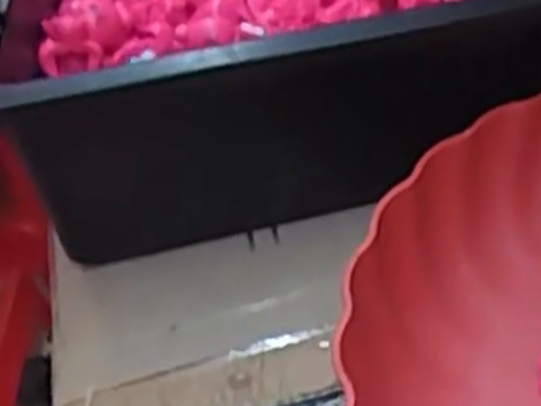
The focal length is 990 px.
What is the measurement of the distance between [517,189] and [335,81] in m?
0.082

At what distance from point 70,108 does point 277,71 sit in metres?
0.073

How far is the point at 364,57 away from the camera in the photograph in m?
0.366

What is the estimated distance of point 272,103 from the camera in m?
0.374

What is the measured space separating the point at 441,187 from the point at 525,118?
49mm

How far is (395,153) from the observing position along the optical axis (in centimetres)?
40.4

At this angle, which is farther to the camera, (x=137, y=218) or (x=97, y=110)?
(x=137, y=218)

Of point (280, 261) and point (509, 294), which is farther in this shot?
point (280, 261)

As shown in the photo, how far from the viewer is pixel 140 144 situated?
387 millimetres

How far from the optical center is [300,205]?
419 millimetres

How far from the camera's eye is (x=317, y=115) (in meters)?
0.385

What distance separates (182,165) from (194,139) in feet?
0.057

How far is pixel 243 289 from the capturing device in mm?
403

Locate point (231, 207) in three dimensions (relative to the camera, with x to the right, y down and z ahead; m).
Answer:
(-0.016, 0.001, 0.420)

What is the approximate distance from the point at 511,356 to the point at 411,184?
7.3 cm

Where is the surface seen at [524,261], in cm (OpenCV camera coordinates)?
(9.6, 2.3, 36.9)

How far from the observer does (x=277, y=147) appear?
0.394 metres

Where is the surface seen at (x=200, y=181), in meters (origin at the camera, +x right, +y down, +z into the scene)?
(-0.027, -0.009, 0.408)

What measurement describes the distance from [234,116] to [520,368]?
13.9cm

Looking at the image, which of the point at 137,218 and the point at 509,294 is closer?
the point at 509,294

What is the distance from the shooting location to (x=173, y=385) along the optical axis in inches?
14.59
